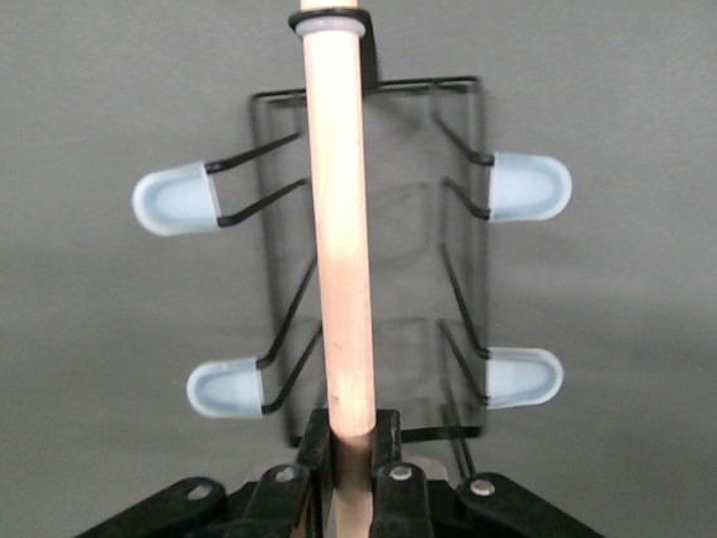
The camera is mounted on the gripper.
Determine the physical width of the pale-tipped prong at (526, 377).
26 millimeters
